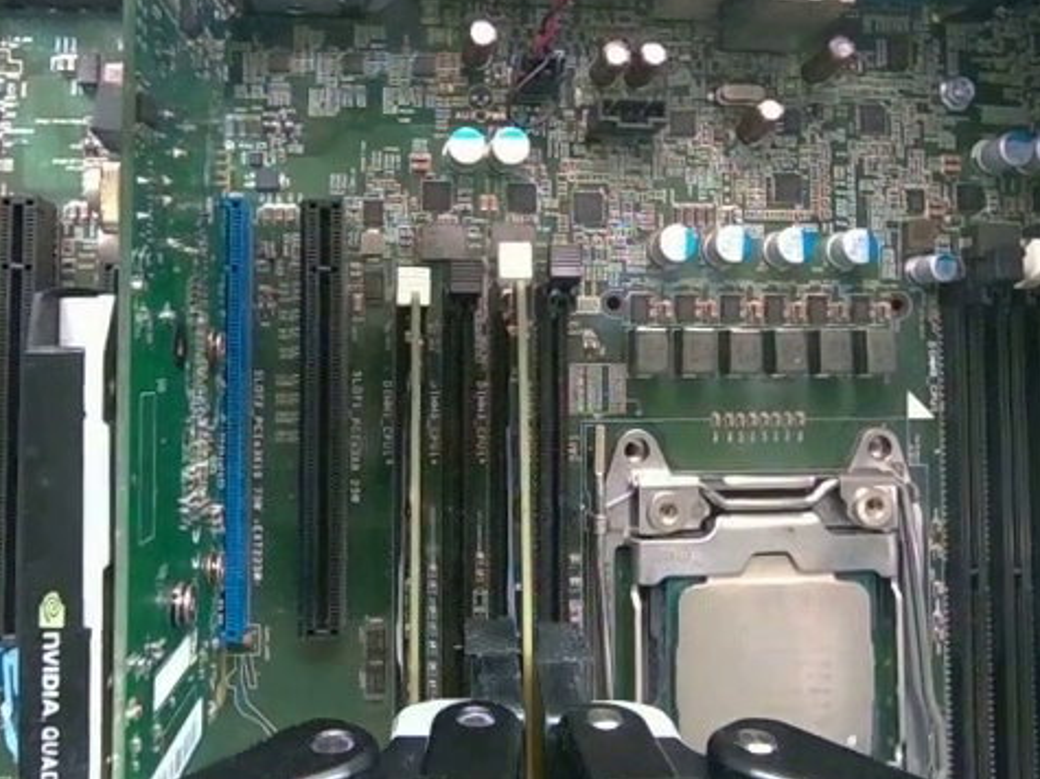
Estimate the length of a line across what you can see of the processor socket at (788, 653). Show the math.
Real span ≈ 4.4 cm
Edge pixels: (675, 653), (874, 653)
Span in the image = 874 - 675 = 199 px
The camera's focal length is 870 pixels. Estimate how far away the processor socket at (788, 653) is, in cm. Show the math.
Depth = focal length · real span / span in the image = 870 · 4.4 / 199 = 19.2 cm
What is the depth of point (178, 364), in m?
0.137
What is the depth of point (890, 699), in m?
0.189
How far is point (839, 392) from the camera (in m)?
0.195
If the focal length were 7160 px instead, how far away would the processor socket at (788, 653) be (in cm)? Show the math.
Depth = focal length · real span / span in the image = 7160 · 4.4 / 199 = 158.3 cm
